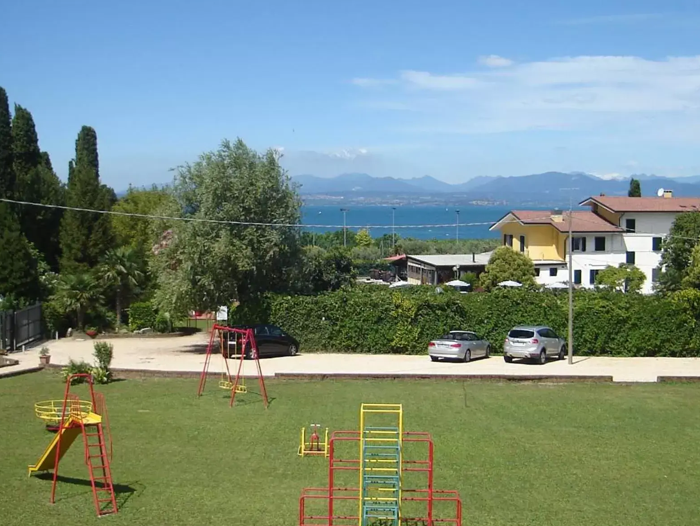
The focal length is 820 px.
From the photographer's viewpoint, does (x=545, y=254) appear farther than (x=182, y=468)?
Yes

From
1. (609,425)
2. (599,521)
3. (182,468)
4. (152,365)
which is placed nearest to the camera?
(599,521)

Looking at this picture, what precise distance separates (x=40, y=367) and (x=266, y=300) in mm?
9137

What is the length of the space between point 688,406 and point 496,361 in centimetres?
935

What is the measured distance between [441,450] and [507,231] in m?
49.3

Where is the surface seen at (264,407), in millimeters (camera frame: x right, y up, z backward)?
(-2387, -4001, -22984)

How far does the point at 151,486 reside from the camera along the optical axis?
15378 mm

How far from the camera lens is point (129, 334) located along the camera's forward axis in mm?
39810

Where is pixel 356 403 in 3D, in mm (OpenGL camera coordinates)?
(188, -3956, -23384)

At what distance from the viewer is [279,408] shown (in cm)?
2284

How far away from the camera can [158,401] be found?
2375 cm

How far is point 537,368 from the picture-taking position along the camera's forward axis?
2947cm

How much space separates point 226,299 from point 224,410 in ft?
42.7

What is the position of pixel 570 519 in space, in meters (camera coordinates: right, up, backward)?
(3.57, -4.14, -13.64)

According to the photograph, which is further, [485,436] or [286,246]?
[286,246]

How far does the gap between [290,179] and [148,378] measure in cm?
1283

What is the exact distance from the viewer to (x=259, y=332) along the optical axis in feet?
107

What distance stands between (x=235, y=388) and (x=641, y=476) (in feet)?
38.0

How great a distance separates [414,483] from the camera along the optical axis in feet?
51.2

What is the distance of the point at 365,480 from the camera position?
12.9 m

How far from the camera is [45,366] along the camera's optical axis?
29843 millimetres

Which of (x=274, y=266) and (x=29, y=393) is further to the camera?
(x=274, y=266)

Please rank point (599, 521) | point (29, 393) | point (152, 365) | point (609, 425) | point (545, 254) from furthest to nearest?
point (545, 254) → point (152, 365) → point (29, 393) → point (609, 425) → point (599, 521)
